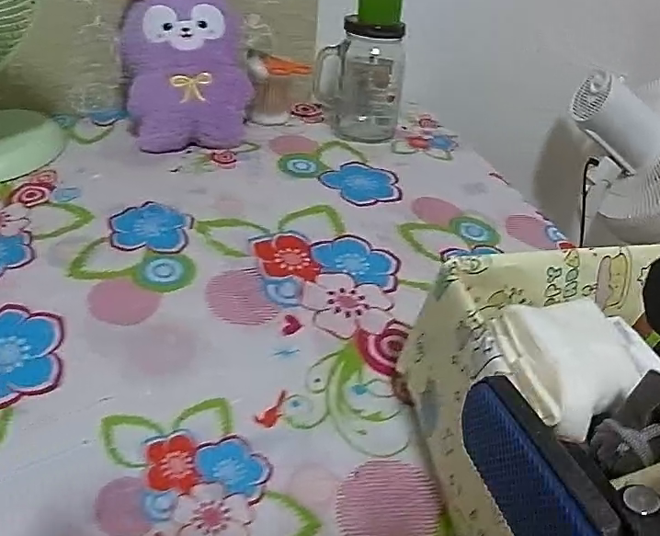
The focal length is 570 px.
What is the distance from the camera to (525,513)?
0.296 feet

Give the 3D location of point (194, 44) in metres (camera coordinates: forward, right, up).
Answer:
(0.563, -0.141, 0.240)

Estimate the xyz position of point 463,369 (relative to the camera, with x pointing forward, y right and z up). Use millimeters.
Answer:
(267, 65, -49)

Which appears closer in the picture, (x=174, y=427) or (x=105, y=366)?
(x=174, y=427)

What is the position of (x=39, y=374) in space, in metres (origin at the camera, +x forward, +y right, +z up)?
(0.319, -0.179, -0.071)

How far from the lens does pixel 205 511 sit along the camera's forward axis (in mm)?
268

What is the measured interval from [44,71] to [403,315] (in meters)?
0.54

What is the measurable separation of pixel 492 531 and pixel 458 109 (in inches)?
28.72

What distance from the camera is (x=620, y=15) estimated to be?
845 mm

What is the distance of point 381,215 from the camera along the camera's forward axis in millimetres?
527

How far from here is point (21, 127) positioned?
557 mm

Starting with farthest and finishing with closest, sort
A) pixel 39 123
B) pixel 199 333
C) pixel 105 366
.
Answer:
1. pixel 39 123
2. pixel 199 333
3. pixel 105 366

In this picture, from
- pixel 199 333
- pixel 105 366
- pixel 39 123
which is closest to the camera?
pixel 105 366

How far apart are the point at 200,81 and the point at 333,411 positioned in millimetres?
392

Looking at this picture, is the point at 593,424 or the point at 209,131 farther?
the point at 209,131

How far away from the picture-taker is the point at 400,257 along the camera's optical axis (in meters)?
0.47

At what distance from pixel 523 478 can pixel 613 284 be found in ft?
0.95

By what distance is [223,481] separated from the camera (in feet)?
0.94

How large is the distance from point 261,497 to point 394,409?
0.334ft

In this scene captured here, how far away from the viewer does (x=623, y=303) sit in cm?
35.0

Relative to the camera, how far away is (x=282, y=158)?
1.982 ft

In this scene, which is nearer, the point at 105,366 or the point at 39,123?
the point at 105,366

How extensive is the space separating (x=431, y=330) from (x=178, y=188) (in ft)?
1.04
